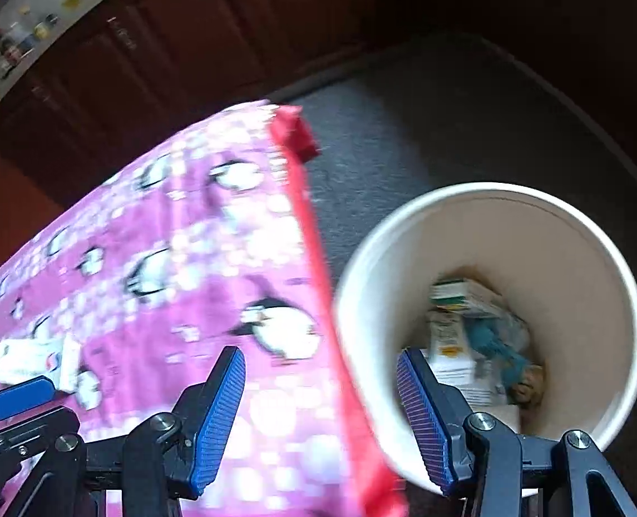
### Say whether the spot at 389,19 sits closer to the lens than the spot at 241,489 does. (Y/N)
N

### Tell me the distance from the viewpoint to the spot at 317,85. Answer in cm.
approx. 125 centimetres

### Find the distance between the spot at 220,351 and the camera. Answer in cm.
approx. 19 centimetres

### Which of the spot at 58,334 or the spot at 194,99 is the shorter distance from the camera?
the spot at 58,334

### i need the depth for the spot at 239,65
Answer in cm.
approx. 109 centimetres

